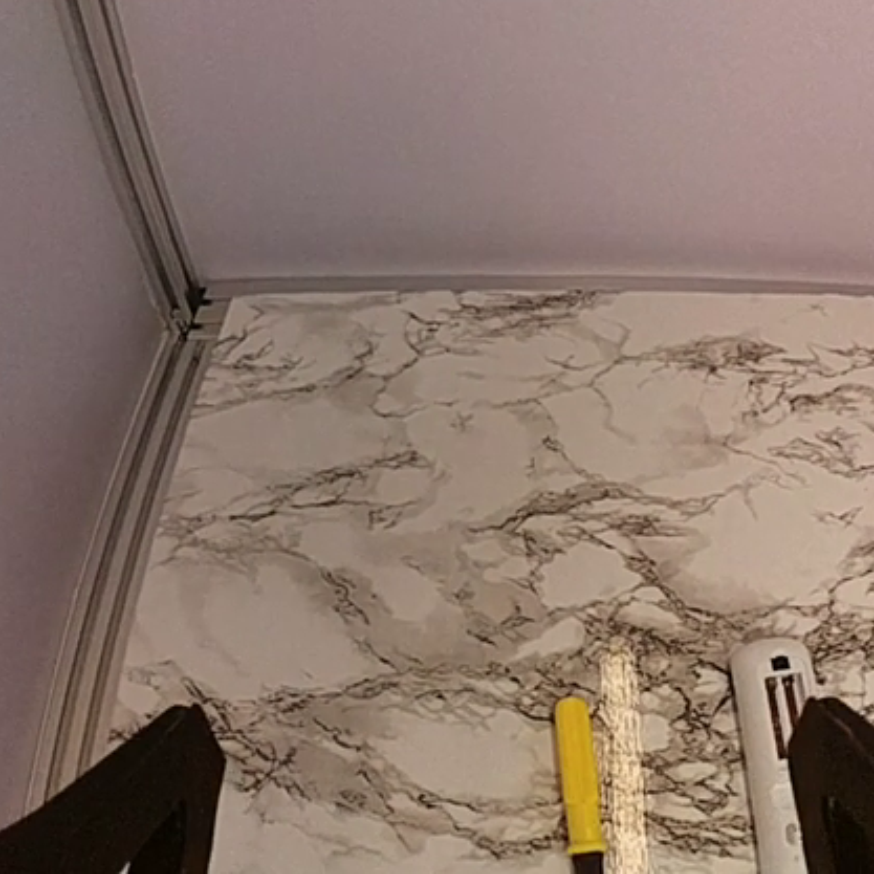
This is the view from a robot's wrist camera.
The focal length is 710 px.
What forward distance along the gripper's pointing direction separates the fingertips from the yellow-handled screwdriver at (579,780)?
around 13.6 cm
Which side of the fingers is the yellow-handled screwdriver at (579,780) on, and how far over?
right 3.8 cm
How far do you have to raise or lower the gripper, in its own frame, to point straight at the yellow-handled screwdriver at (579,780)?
down 20.9 cm
